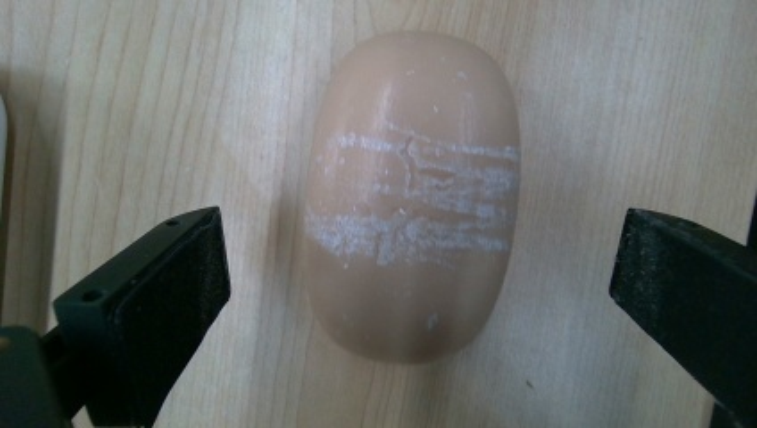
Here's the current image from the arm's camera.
[request] Any idea how wide the peach oval soap bar @ (411,200) is? In centimeters, please. Roughly is fine. Just the number.
[reply] 5
[request] I'm curious how long the peach oval soap bar @ (411,200) is. In centimeters, please. Roughly is fine. Just the number.
[reply] 9
[request] What's the depth of the peach oval soap bar @ (411,200) in this frame? In centimeters, please. Roughly is fine. Just the number.
[reply] 9
